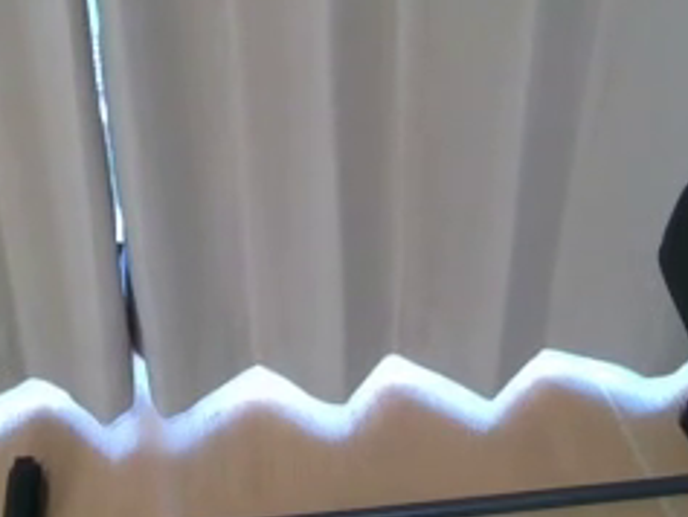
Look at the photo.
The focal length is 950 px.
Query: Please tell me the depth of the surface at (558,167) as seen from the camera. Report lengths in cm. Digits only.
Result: 95.7
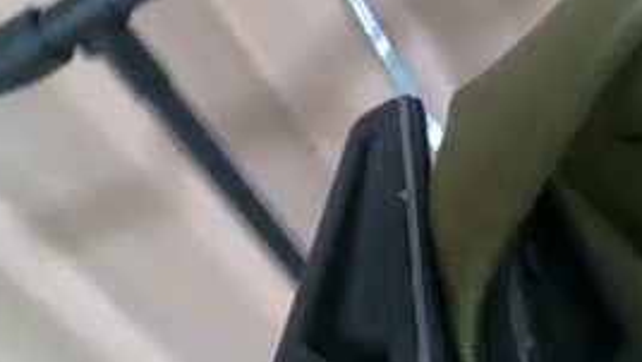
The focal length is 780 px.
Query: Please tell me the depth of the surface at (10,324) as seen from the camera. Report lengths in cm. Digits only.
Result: 84.9
